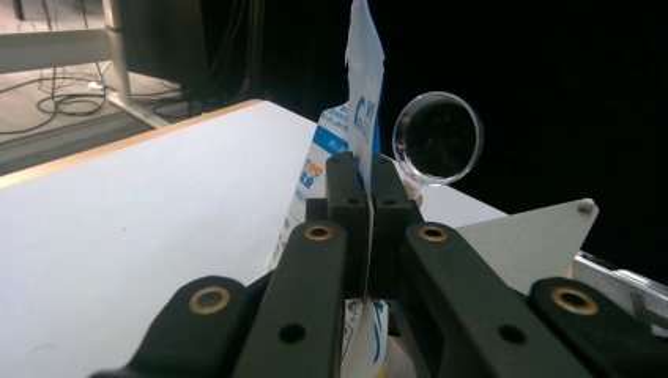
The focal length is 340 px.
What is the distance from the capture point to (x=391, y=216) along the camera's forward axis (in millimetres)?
85

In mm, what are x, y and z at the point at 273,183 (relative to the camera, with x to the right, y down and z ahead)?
(-78, -7, 441)

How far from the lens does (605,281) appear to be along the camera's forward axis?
1.503 meters

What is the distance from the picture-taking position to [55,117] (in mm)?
1625

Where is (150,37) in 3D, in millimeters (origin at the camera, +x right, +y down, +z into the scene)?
(-955, -792, 1767)

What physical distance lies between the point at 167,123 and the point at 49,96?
2.142 ft

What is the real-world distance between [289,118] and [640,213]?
1272 mm

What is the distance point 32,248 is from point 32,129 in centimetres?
165.2

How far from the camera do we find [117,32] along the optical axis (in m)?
1.607

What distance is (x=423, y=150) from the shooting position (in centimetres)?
31.1

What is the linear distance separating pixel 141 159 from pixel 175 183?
0.067 m

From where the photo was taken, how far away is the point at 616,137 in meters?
1.048

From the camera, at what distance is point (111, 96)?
73.37 inches

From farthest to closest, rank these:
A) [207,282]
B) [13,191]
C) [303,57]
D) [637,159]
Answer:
1. [303,57]
2. [637,159]
3. [13,191]
4. [207,282]

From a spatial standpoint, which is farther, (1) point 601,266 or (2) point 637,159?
(1) point 601,266

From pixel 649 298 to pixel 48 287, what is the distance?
6.729 ft

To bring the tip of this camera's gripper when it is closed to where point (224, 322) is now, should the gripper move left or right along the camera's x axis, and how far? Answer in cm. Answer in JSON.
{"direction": "left", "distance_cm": 2.7}

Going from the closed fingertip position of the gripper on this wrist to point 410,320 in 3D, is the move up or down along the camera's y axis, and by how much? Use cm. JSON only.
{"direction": "down", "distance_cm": 2.8}

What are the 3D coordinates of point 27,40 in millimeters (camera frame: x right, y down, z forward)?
(-1203, -585, 1336)

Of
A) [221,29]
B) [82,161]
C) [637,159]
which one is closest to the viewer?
[82,161]

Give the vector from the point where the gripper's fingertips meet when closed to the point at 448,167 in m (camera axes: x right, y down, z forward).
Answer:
(0.088, -0.020, 0.182)

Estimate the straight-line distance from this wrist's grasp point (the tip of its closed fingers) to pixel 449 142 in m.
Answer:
0.211

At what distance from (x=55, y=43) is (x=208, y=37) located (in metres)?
0.624

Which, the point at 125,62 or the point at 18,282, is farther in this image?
the point at 125,62

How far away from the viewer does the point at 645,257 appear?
1264 mm

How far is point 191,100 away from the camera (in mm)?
1977

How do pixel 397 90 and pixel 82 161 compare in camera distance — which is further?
pixel 397 90
